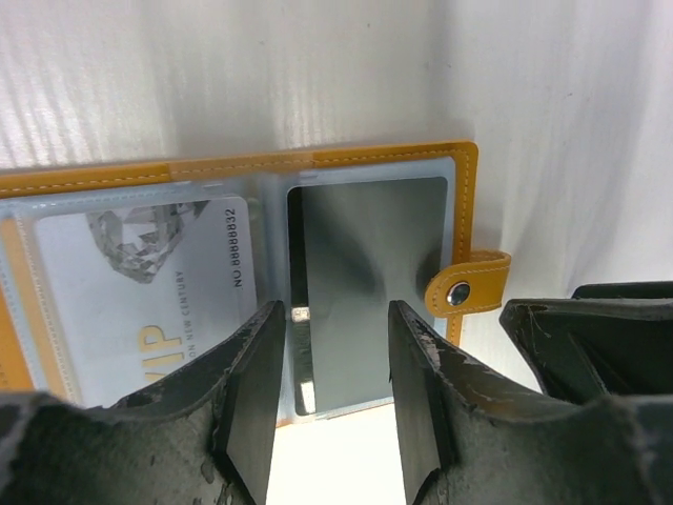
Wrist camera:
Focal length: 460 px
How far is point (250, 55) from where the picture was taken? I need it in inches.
4.9 inches.
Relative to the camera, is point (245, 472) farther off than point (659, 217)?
No.
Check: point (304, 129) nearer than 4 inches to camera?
No.
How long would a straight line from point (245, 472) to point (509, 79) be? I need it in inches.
5.6 inches.
